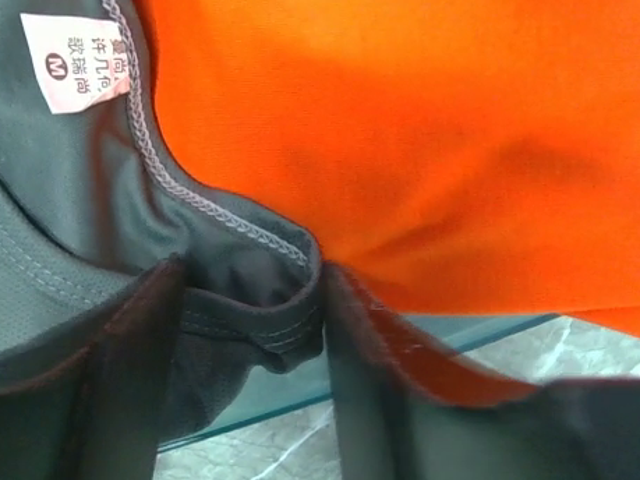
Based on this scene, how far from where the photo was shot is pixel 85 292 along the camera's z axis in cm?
13.6

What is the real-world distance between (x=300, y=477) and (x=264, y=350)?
12.1 centimetres

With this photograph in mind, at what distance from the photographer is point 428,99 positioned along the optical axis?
12.6cm

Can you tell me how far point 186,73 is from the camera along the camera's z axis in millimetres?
151

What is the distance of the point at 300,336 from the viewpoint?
0.137 meters

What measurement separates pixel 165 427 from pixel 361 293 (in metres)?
0.062

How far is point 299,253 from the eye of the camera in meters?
0.144

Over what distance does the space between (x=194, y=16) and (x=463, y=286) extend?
0.329 ft

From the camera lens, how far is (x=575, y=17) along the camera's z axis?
119 mm

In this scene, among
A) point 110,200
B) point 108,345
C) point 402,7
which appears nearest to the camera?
point 108,345

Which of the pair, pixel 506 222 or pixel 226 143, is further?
pixel 226 143

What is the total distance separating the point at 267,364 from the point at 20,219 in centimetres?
7.4

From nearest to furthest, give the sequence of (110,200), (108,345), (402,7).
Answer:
1. (108,345)
2. (402,7)
3. (110,200)

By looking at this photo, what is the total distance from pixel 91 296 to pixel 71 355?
2.34 inches

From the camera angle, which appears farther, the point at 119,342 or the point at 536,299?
the point at 536,299

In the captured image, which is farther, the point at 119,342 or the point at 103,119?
the point at 103,119

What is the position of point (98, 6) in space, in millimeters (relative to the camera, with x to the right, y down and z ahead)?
(-61, -65, 142)

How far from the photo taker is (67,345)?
85 millimetres

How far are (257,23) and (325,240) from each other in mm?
59

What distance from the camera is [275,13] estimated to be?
0.437ft

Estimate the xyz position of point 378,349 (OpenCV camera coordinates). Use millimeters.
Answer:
(9, 17, 89)

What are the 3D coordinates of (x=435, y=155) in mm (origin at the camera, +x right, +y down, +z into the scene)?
(27, -20, 128)

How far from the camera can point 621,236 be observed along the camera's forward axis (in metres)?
0.125
